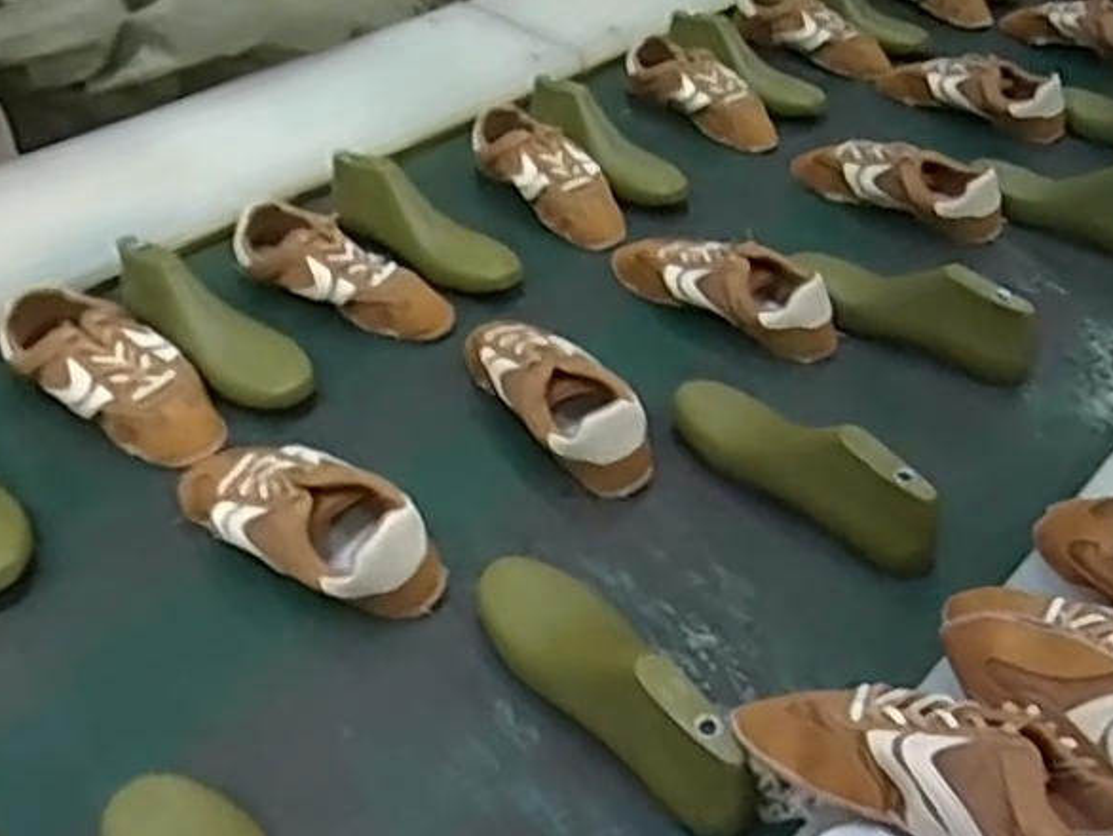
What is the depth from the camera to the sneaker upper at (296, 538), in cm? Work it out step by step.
Edges: (181, 475), (446, 588)
Actual size parallel to the image plane ≈ 21.7 cm
Apparent size = √((446 − 181)² + (588 − 475)²) = 288 px
Focal length ≈ 1080 px
Depth = focal length × actual size / apparent size = 1080 × 21.7 / 288 = 81.4 cm
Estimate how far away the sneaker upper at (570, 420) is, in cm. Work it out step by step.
Edges: (486, 323), (650, 483)
Actual size parallel to the image plane ≈ 19.6 cm
Apparent size = √((650 − 486)² + (483 − 323)²) = 229 px
Depth = focal length × actual size / apparent size = 1080 × 19.6 / 229 = 92.4 cm
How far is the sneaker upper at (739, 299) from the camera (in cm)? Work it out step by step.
Edges: (616, 249), (838, 345)
Actual size parallel to the image plane ≈ 23.8 cm
Apparent size = √((838 − 616)² + (345 − 249)²) = 242 px
Depth = focal length × actual size / apparent size = 1080 × 23.8 / 242 = 106.2 cm
